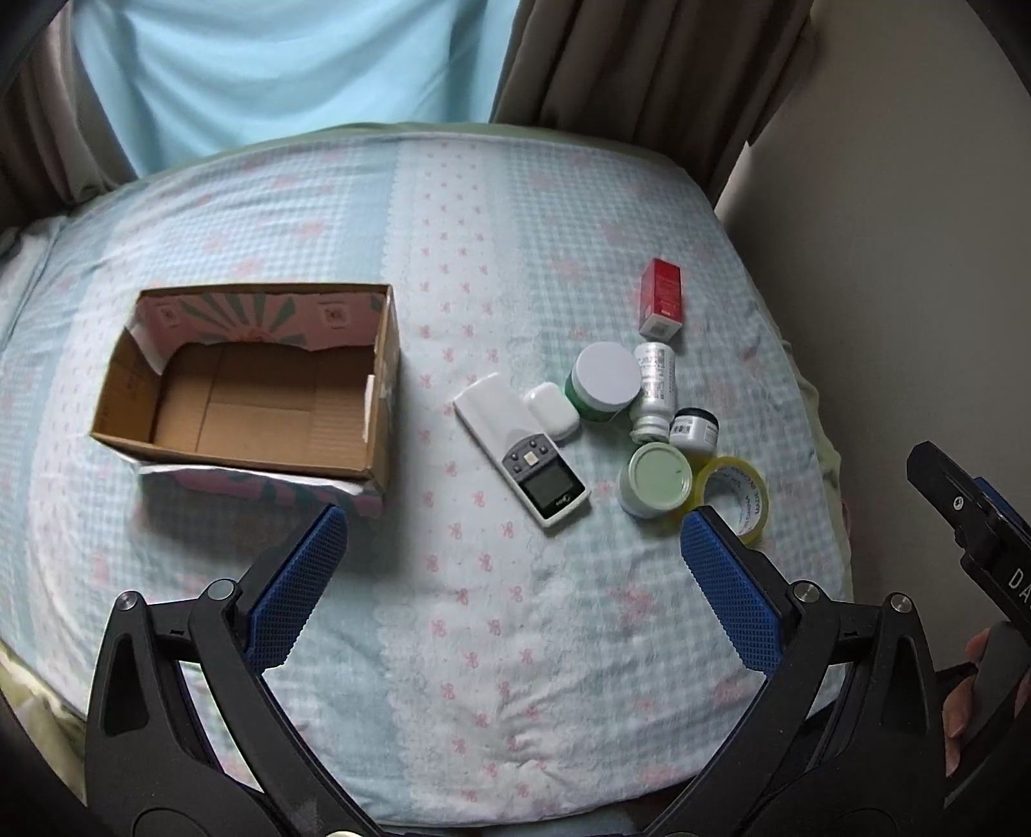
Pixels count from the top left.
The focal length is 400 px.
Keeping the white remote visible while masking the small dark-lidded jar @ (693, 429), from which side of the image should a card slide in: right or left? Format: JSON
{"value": "right"}
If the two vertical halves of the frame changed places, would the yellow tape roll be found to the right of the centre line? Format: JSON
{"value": "no"}
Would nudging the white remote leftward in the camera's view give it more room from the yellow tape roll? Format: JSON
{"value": "yes"}
